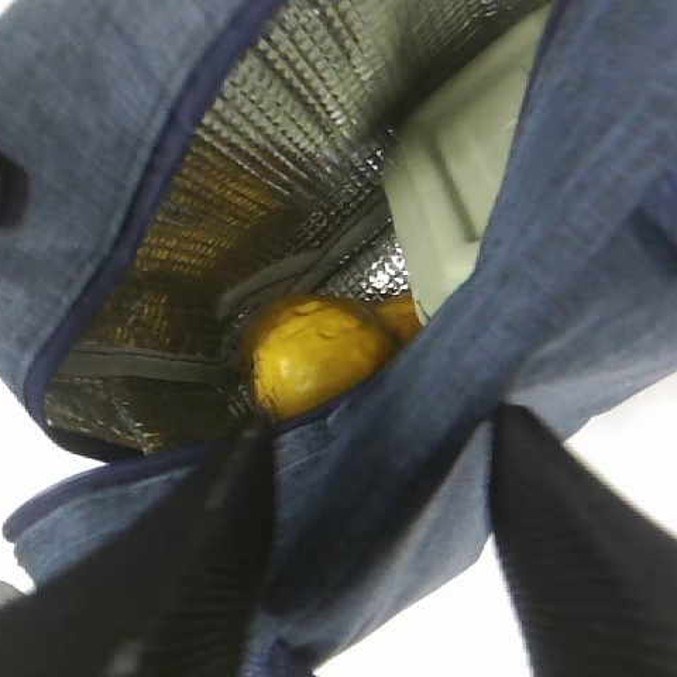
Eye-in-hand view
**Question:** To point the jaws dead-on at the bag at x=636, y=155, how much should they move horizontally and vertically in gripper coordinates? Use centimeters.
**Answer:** right by 4.0 cm / up by 5.1 cm

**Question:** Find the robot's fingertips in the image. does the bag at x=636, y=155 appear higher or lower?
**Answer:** higher

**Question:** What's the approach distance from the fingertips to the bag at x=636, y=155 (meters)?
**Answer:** 0.009 m

